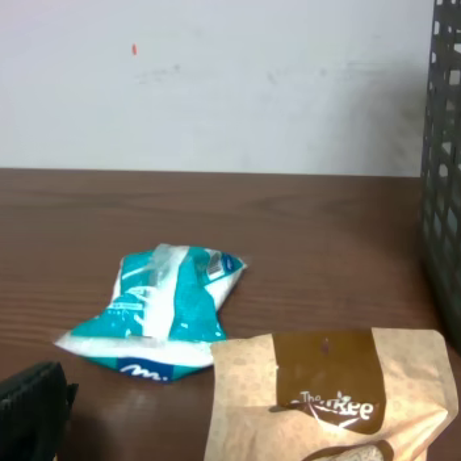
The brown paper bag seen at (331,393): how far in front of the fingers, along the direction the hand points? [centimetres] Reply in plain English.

12.4 cm in the pointing direction.

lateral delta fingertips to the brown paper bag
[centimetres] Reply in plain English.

About 4.0 cm right, I think.

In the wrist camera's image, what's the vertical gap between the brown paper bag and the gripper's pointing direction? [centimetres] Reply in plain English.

That's 13.1 cm down, gripper frame.

